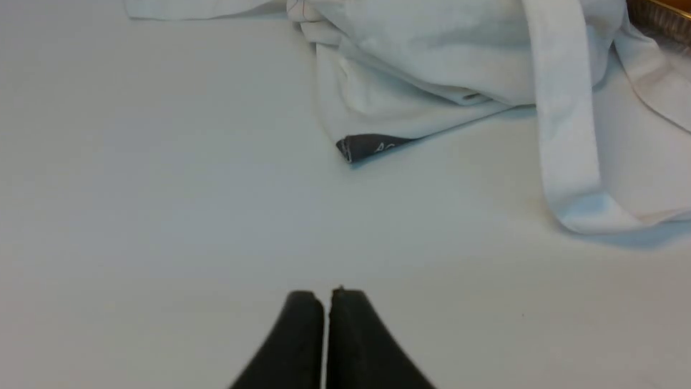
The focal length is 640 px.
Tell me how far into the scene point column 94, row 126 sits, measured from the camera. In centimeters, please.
39.5 cm
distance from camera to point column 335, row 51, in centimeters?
41.7 cm
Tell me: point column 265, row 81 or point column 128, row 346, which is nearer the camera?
Point column 128, row 346
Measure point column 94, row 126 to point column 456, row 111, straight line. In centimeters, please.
22.2 cm
